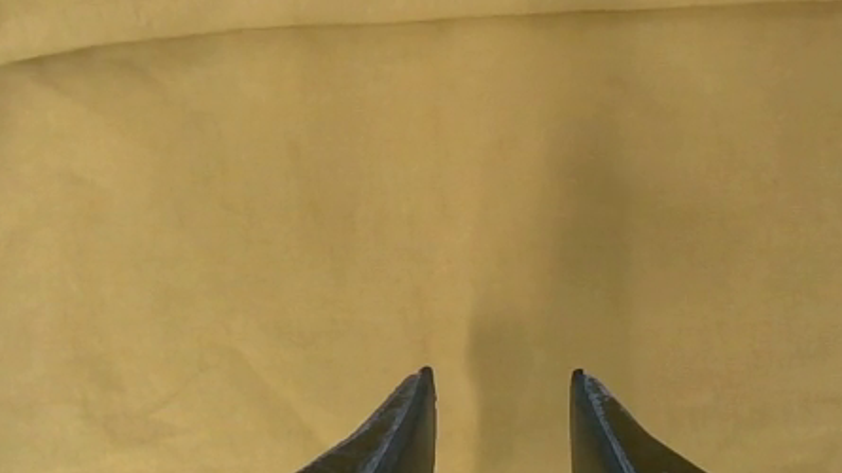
sensor-to-cloth located at (731, 122) distance:
16.6 cm
the cloth located at (731, 122) L/R of the jaws:
right
